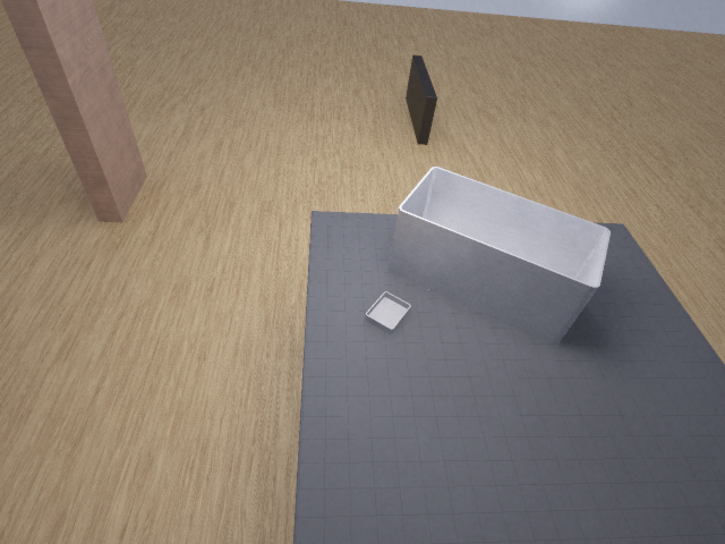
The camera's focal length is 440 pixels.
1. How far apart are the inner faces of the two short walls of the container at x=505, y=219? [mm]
339
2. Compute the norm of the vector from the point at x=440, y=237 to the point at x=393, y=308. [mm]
157
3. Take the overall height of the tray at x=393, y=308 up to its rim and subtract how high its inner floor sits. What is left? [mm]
14
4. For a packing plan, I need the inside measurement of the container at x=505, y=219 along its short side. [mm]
166
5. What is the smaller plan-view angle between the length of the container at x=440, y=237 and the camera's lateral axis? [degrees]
29
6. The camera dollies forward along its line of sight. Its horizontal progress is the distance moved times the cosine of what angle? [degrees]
46
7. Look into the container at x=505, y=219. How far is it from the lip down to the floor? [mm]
150
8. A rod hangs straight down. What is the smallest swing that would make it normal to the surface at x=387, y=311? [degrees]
0
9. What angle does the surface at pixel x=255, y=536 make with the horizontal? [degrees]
0
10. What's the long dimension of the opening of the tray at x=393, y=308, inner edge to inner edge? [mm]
67
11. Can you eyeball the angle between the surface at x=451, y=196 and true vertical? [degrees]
0
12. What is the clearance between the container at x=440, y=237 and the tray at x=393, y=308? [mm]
64
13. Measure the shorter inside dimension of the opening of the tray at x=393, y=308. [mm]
53
